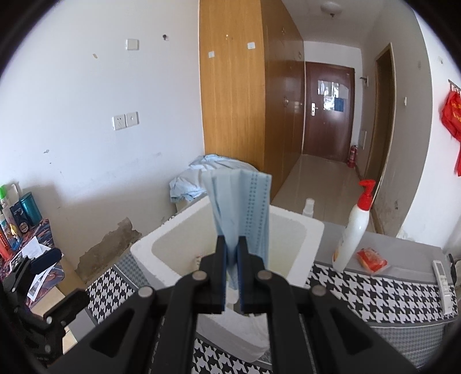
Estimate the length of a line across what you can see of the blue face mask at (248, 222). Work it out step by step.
Real size ≈ 3.7 cm
Edge pixels: (217, 231), (268, 218)
Apparent size = √((268 − 217)² + (231 − 218)²) = 53 px
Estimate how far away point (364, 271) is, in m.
0.28
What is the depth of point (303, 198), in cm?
198.3
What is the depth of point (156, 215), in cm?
128.6
